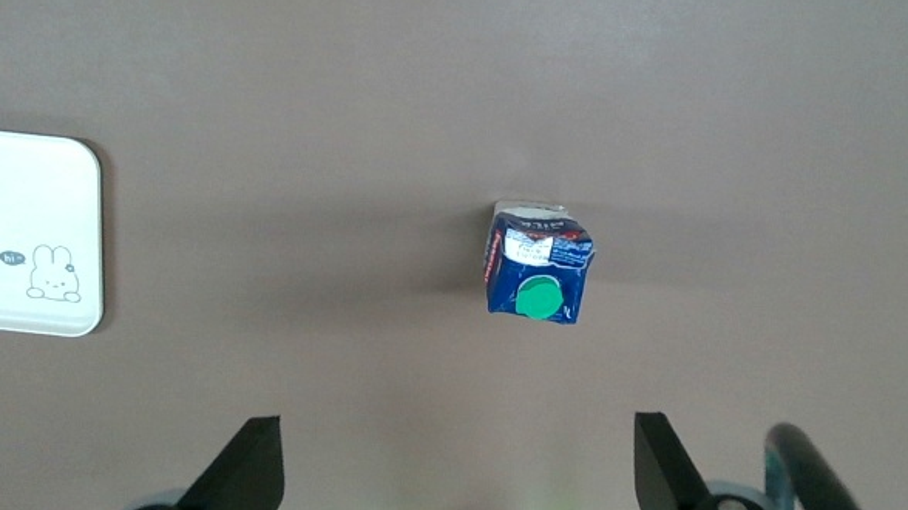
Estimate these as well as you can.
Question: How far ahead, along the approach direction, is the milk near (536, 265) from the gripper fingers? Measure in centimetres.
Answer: 26.5

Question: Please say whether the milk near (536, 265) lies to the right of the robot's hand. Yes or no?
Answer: yes

